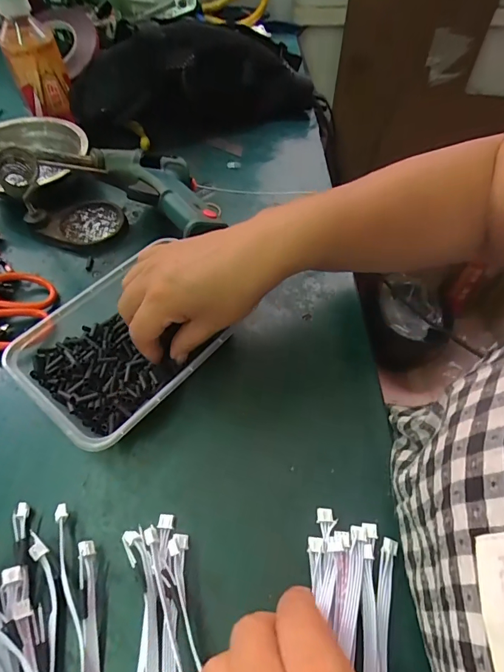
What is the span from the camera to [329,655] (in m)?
0.154

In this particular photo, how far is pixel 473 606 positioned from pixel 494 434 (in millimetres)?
63

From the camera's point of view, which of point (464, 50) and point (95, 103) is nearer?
point (95, 103)

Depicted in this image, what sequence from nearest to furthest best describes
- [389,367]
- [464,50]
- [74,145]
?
[74,145], [464,50], [389,367]

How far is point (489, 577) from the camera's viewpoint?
0.140 m

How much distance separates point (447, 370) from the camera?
3.626 feet

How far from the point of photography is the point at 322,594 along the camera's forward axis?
22.5 centimetres

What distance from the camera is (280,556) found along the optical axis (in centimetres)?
24.3

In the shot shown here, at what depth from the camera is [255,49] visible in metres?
0.455

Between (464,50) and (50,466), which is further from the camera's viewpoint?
(464,50)

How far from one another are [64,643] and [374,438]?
0.731 feet

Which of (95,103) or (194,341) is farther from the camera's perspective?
(95,103)

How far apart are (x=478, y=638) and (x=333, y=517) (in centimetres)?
11.4

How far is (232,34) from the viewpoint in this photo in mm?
433

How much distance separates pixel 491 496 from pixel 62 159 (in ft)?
1.301

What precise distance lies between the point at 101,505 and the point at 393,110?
0.783 metres

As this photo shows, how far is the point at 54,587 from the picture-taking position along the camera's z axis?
0.753ft

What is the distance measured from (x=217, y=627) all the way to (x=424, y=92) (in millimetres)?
794

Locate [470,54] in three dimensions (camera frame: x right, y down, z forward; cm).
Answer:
(33.8, -43.5, 62.3)

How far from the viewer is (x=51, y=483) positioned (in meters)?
0.271

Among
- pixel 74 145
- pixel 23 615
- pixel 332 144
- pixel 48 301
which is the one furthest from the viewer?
pixel 332 144

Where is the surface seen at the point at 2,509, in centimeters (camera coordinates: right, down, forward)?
(-16.2, 11.2, 26.1)

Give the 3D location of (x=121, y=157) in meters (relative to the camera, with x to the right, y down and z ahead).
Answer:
(-0.121, -0.166, 0.375)
